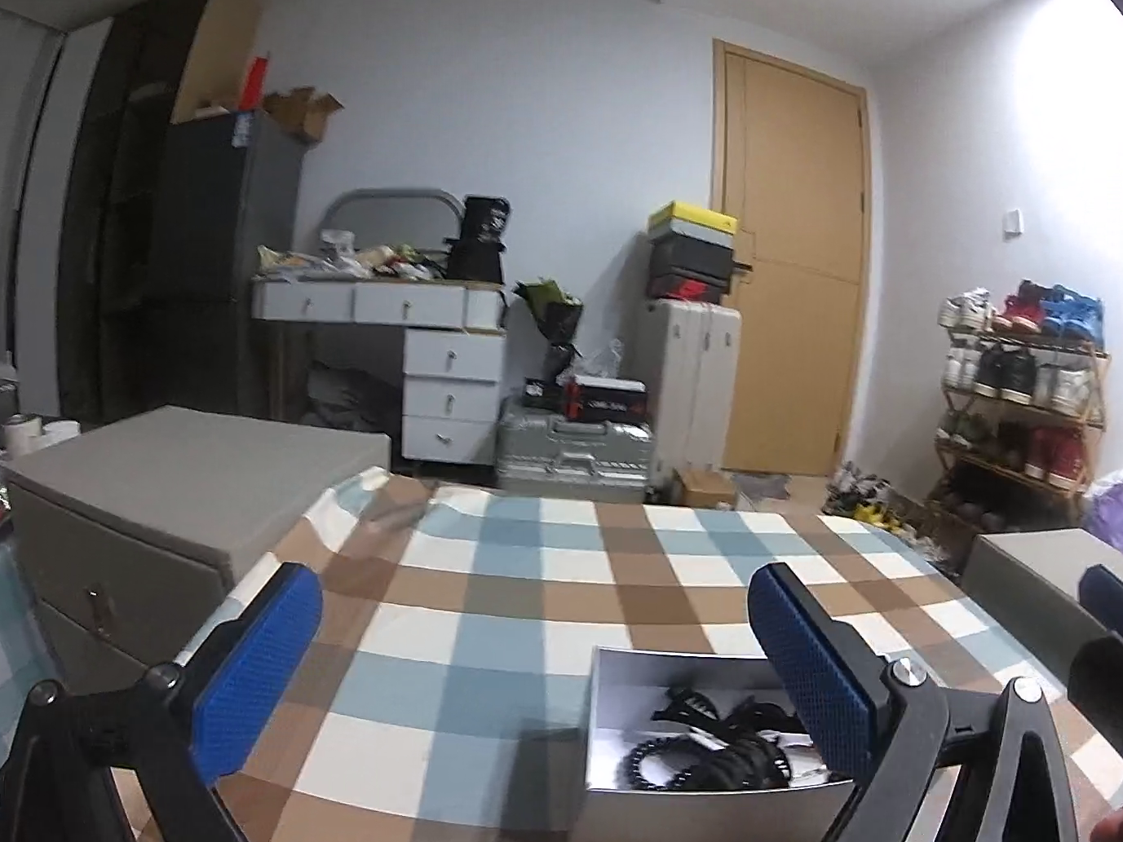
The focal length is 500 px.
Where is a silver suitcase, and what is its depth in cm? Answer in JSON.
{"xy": [553, 456], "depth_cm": 152.1}
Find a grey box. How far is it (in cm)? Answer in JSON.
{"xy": [621, 827], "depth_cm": 14.7}
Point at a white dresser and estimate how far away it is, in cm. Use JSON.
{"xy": [448, 319], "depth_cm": 165.2}
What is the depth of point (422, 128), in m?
1.91
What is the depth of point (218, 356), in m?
1.65
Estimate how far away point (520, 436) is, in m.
1.51
